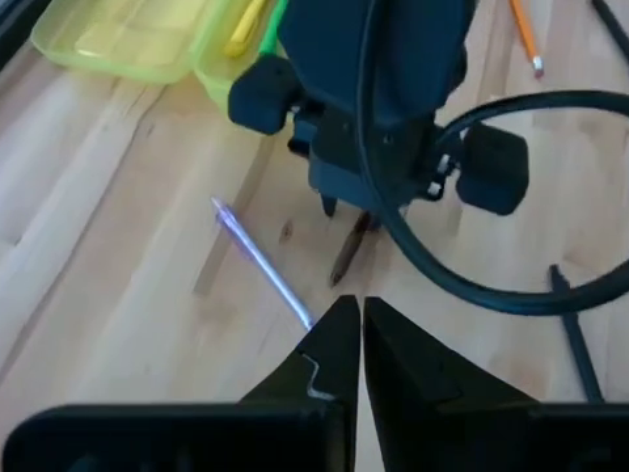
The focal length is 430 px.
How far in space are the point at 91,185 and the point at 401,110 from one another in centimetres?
26.8

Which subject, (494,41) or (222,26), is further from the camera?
(494,41)

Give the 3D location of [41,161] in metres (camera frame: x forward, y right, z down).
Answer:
(0.332, -0.213, -0.058)

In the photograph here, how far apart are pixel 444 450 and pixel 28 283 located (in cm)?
32.7

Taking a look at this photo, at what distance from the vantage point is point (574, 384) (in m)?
0.30

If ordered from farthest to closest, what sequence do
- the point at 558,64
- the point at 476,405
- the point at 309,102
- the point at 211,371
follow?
the point at 558,64, the point at 211,371, the point at 309,102, the point at 476,405

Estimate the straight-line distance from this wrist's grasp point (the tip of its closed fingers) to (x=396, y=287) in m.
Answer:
0.21

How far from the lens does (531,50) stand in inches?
16.16

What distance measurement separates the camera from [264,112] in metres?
0.26

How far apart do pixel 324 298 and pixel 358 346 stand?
234mm

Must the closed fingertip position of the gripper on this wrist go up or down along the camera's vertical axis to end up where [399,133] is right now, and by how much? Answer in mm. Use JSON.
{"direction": "up", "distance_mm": 70}

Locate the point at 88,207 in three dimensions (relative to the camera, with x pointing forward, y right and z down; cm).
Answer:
(32.2, -17.0, -2.1)

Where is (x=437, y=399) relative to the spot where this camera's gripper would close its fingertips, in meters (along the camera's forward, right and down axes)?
(-0.051, 0.005, 0.003)

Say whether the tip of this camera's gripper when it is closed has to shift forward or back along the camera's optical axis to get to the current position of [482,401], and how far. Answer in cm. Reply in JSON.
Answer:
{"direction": "back", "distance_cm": 5.2}

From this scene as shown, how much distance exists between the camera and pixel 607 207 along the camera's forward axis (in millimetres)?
356

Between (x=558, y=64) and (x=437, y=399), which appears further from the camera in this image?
(x=558, y=64)

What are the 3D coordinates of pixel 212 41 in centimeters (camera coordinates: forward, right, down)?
(37.1, -8.8, -16.9)

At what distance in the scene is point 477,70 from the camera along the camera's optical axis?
40.1cm

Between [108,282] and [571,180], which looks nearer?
[108,282]

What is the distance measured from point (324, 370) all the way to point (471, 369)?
0.02m

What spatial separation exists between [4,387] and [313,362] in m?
0.30

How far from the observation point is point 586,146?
1.241ft

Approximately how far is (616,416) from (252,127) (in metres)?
0.26

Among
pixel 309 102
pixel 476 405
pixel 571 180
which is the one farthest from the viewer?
pixel 571 180

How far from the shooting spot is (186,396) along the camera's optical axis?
0.917 ft

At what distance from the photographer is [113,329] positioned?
0.955ft

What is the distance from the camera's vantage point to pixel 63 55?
365 millimetres
